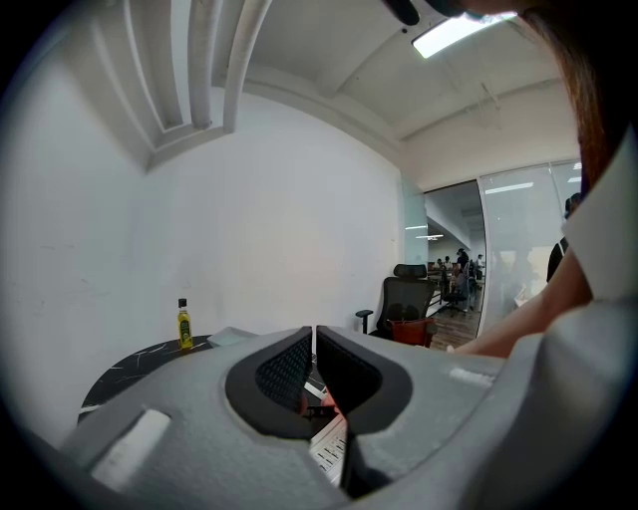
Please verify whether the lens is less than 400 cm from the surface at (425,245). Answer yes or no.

Yes

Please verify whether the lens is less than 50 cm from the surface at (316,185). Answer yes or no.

No

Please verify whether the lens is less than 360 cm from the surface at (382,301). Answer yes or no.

Yes

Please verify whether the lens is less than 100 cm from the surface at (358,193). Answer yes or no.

No

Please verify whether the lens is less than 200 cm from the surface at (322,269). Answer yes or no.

Yes

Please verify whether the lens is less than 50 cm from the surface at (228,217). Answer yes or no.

No

